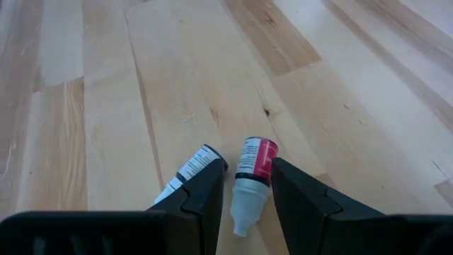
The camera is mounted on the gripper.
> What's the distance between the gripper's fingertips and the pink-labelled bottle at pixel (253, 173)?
about 3 millimeters
